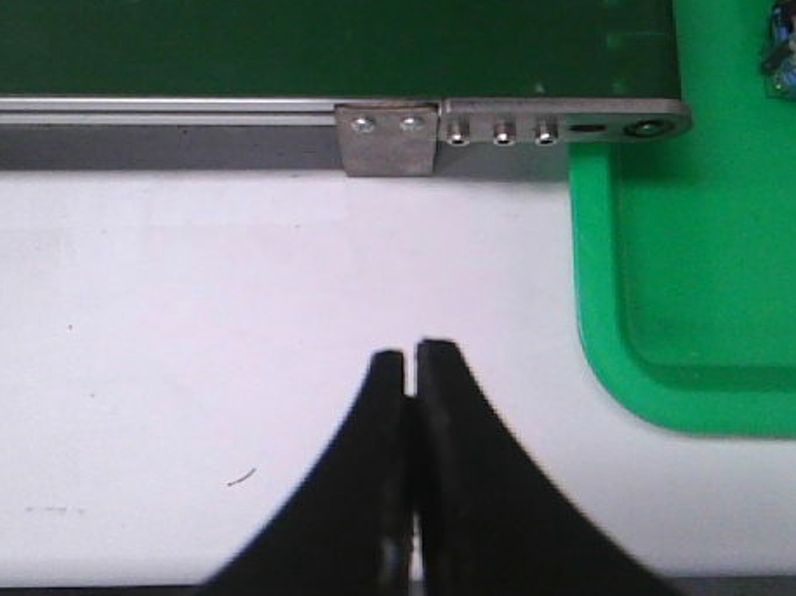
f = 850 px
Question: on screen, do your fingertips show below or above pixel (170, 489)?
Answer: Above

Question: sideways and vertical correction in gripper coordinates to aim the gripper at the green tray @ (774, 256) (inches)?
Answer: 5.2in to the right; 2.7in down

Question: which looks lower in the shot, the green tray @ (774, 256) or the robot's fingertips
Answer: The robot's fingertips

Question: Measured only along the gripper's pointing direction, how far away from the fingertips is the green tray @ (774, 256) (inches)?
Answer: Approx. 7.7in

